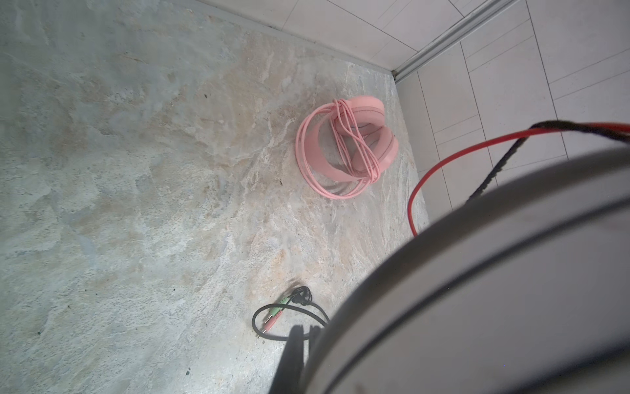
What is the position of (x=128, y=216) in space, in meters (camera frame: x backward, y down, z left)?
(-0.256, 0.007, 0.205)

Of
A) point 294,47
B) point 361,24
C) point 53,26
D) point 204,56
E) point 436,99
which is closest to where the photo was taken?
point 53,26

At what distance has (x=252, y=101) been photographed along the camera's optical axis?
1.251 ft

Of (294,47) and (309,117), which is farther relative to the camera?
(294,47)

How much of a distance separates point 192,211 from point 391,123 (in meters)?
0.596

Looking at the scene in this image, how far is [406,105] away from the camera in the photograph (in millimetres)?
763

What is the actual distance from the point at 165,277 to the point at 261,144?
231 mm

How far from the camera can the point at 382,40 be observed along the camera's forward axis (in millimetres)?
591

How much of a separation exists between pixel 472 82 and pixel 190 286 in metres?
0.818

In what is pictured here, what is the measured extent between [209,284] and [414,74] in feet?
2.714

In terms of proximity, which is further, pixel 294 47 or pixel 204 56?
pixel 294 47

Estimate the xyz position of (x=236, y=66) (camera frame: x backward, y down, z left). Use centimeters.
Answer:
(-37.4, -22.8, 11.5)

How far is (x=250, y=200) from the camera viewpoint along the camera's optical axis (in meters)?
0.349

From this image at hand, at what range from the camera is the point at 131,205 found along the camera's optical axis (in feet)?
0.851

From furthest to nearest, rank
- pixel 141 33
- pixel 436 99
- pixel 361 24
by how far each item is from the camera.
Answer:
pixel 436 99
pixel 361 24
pixel 141 33

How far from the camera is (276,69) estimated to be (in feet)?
1.390

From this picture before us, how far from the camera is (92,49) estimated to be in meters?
0.262

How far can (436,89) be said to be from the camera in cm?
68.5

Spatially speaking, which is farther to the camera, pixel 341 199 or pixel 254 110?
pixel 341 199

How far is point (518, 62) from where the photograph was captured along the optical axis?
0.542 m

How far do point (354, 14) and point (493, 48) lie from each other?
388 mm

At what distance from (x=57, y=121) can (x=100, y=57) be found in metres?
0.091

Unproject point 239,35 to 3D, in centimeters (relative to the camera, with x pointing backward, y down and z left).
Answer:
(-38.7, -28.5, 11.4)
